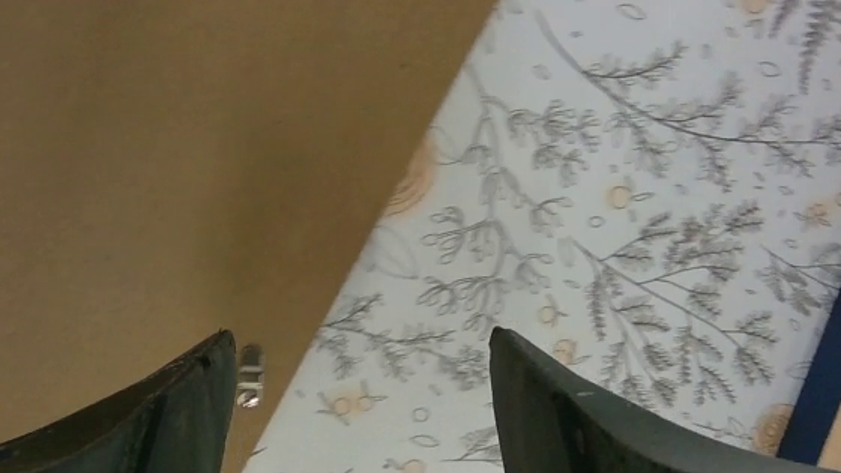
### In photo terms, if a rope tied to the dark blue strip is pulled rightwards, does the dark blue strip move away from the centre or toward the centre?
Away from the centre.

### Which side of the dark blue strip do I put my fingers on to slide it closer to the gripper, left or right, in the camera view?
Right.

